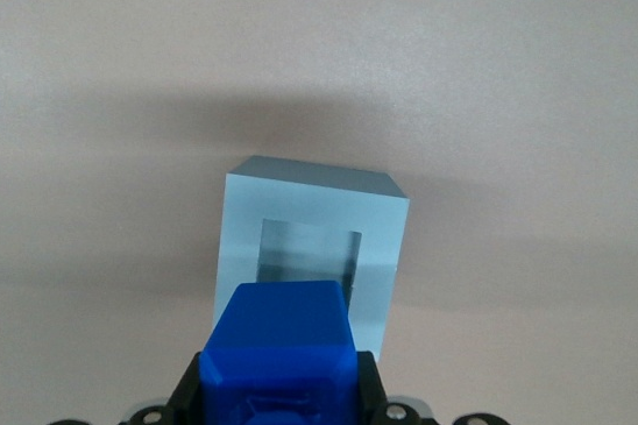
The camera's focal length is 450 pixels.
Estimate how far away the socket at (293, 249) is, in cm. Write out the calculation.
Physical size ≈ 9.3 cm
Edges: (220, 236), (396, 269)
Apparent size = √((396 − 220)² + (269 − 236)²) = 179 px
Distance from the camera = focal length × physical size / apparent size = 450 × 9.3 / 179 = 23.4 cm
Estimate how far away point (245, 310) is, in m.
0.165
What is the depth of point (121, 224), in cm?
31.0
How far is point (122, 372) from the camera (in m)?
0.336
